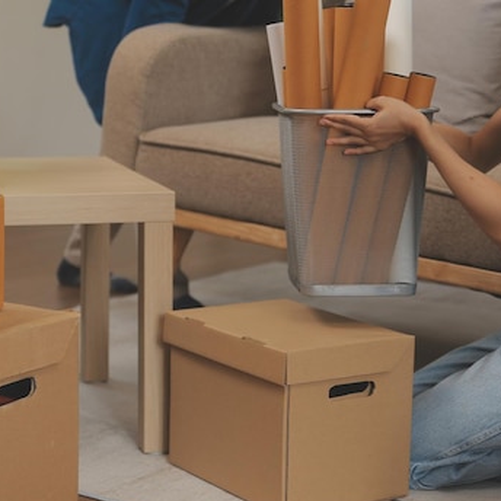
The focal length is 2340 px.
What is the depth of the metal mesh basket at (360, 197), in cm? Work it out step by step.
Opposite edges: (350, 110), (350, 296)
True span ≈ 30.7 cm
Apparent span = 296 - 110 = 186 px
Distance = focal length · true span / apparent span = 2340 · 30.7 / 186 = 386.2 cm
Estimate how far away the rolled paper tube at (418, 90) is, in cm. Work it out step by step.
Opposite edges: (425, 73), (417, 109)
True span ≈ 5.9 cm
Apparent span = √((425 - 417)² + (109 - 73)²) = 37 px
Distance = focal length · true span / apparent span = 2340 · 5.9 / 37 = 373.1 cm
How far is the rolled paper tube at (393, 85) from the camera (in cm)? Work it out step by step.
Opposite edges: (379, 83), (407, 88)
True span ≈ 4.5 cm
Apparent span = √((407 - 379)² + (88 - 83)²) = 28 px
Distance = focal length · true span / apparent span = 2340 · 4.5 / 28 = 376.1 cm
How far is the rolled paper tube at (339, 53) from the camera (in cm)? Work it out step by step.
Opposite edges: (340, 6), (335, 100)
True span ≈ 15.2 cm
Apparent span = √((340 - 335)² + (100 - 6)²) = 94 px
Distance = focal length · true span / apparent span = 2340 · 15.2 / 94 = 378.4 cm
